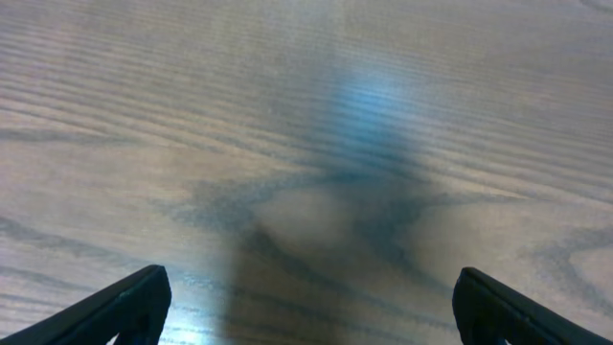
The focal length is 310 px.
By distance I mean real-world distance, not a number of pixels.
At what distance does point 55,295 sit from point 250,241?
104 mm

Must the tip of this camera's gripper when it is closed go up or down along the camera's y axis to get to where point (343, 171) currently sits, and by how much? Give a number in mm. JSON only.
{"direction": "up", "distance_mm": 35}

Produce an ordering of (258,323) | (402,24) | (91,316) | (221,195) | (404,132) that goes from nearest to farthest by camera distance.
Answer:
1. (91,316)
2. (258,323)
3. (221,195)
4. (404,132)
5. (402,24)

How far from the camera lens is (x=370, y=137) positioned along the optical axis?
20.5 centimetres

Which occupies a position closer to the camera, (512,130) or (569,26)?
(512,130)

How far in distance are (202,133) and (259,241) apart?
7.7 cm

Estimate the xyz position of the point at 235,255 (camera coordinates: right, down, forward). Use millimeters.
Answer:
(-42, 46, 174)

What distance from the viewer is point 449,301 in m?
0.175

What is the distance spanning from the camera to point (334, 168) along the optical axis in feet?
0.643

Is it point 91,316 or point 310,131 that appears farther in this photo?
point 310,131

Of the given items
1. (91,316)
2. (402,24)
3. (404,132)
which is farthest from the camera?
(402,24)

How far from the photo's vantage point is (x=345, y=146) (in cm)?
20.2

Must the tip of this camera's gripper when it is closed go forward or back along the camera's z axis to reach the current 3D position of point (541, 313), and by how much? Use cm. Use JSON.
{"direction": "back", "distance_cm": 3.1}

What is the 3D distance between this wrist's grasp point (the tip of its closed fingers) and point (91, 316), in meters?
0.054

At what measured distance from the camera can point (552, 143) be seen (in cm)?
21.4

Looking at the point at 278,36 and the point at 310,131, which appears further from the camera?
the point at 278,36

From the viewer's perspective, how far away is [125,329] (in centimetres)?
7.7

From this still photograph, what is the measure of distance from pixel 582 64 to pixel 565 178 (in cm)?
10.4

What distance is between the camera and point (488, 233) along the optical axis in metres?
0.189

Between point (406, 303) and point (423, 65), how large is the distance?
0.539 feet

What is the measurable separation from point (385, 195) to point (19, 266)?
206 mm

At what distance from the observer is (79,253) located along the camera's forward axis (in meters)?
0.168

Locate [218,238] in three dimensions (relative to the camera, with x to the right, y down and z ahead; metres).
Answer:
(-0.052, 0.037, 0.177)

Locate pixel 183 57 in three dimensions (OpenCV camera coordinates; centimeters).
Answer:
(-8.7, -8.0, 21.4)

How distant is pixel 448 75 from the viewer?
227mm

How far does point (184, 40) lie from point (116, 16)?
0.176ft

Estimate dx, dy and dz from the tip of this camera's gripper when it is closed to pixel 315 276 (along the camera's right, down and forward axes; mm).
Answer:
(4, 24, 79)
